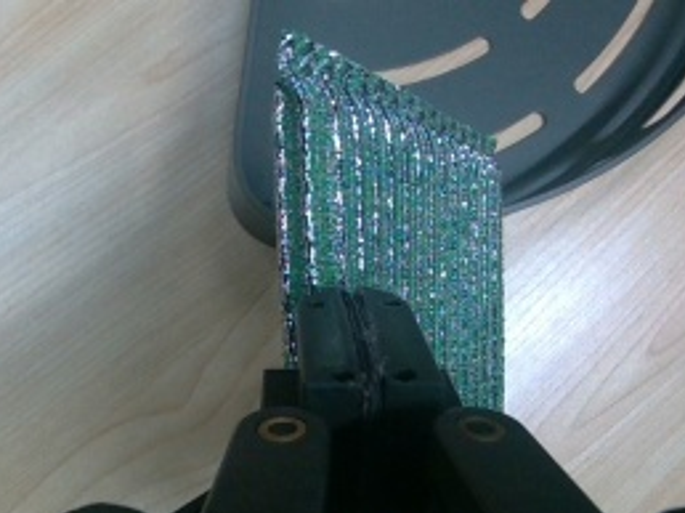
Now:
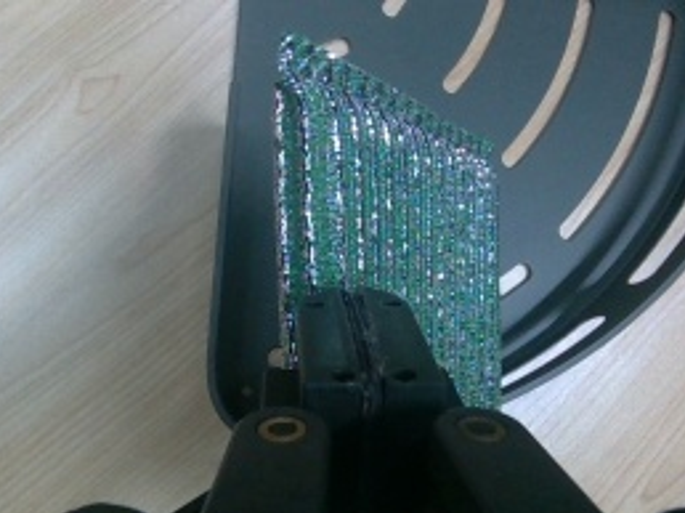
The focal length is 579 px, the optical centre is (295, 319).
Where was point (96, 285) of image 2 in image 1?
[125, 97]
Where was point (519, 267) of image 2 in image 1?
[533, 116]
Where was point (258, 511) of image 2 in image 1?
on the gripper
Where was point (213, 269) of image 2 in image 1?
[238, 92]
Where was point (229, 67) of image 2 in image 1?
out of view
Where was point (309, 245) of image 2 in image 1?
moved
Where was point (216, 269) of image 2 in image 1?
[241, 91]
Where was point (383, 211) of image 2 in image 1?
moved
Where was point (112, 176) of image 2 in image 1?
out of view
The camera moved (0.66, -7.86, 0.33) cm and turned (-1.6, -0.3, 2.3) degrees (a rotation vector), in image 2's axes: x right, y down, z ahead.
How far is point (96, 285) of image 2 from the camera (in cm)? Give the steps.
Match in image 1: (125, 97)
Lens distortion: small
Without the rotation = (125, 97) rotated by (1.6, 0.3, -2.3) degrees = (117, 86)
Parallax in y = 86 - 285 = -199 px
Pixels from centre = 86 - 319 = -233 px
Depth = (focal length · move down - pixels from centre · move ahead) / parallax = (579 · (-7.86) - (-233) · 0.33) / (-199) = (-4550.94 - (-76.89)) / (-199) = -4474.05 / (-199) = 22.5 cm
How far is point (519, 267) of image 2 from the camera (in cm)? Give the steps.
Match in image 1: (533, 116)
Lens distortion: small
Without the rotation = (533, 116) rotated by (1.6, 0.3, -2.3) degrees = (530, 88)
Parallax in y = 88 - 267 = -179 px
Pixels from centre = 88 - 319 = -231 px
Depth = (focal length · move down - pixels from centre · move ahead) / parallax = (579 · (-7.86) - (-231) · 0.33) / (-179) = (-4550.94 - (-76.23)) / (-179) = -4474.71 / (-179) = 25.0 cm
